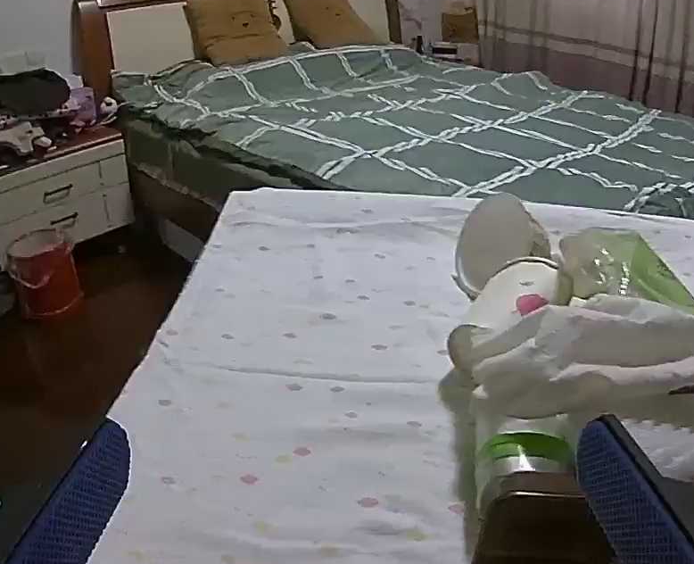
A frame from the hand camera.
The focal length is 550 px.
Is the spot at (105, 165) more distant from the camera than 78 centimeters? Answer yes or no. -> yes
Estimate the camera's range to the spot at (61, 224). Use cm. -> 180
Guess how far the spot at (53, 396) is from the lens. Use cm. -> 139
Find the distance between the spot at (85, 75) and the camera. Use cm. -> 194
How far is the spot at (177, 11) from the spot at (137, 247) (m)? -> 1.05
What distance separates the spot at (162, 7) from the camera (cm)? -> 206
